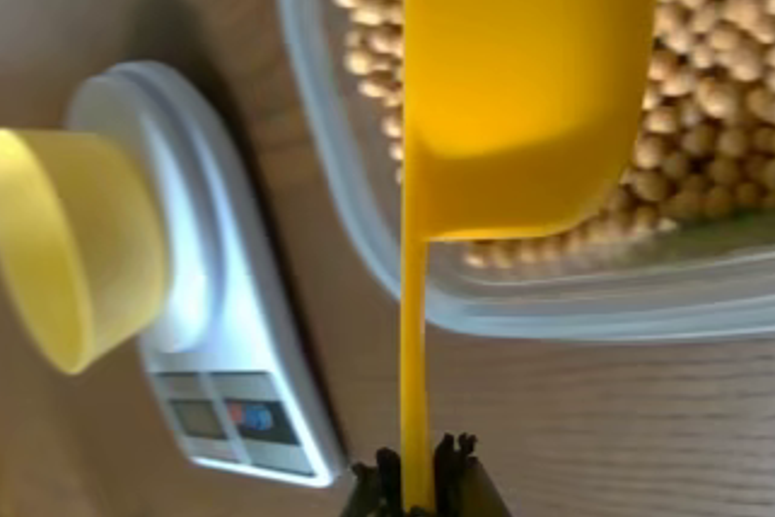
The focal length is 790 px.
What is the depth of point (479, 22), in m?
0.088
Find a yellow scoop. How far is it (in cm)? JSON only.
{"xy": [542, 37], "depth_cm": 9.0}
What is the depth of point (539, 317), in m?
0.158
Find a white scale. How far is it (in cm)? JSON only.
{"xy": [230, 380], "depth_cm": 38.8}
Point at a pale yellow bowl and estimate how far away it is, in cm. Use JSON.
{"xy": [71, 208], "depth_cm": 32.4}
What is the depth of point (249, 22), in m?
0.332
